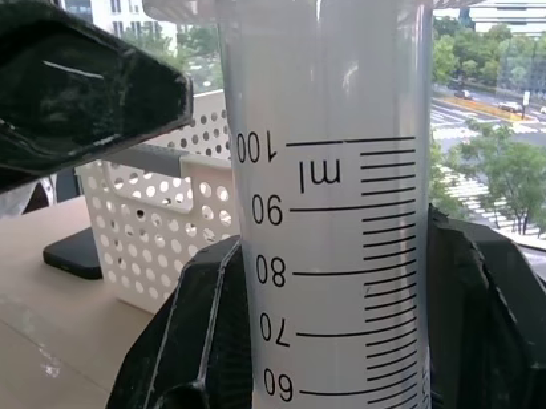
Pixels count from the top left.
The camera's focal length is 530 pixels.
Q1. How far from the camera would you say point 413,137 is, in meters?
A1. 0.08 m

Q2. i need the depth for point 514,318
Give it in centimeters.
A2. 6 cm

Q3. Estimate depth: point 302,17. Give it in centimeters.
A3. 8 cm

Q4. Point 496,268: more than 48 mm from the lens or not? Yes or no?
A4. Yes

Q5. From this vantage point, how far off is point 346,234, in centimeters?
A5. 8 cm

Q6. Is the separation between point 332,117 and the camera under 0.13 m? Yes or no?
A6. Yes

